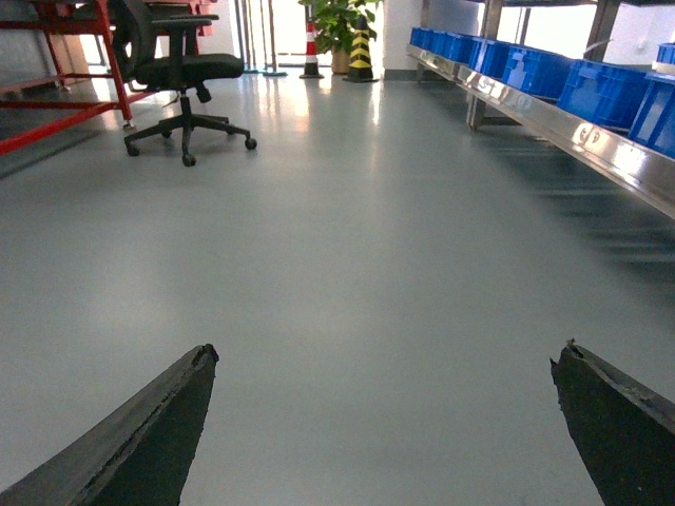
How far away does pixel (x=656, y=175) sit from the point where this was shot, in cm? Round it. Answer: Looks like 94 centimetres.
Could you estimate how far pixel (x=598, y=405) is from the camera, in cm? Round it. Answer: Close to 8 centimetres.
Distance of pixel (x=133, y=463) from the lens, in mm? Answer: Pixel (x=133, y=463) sits about 72 millimetres away.
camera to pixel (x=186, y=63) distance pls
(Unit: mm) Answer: I'd estimate 1875 millimetres.
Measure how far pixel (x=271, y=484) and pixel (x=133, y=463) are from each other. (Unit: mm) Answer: Approximately 678 millimetres.
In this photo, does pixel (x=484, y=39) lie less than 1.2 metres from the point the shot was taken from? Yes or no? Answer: No.
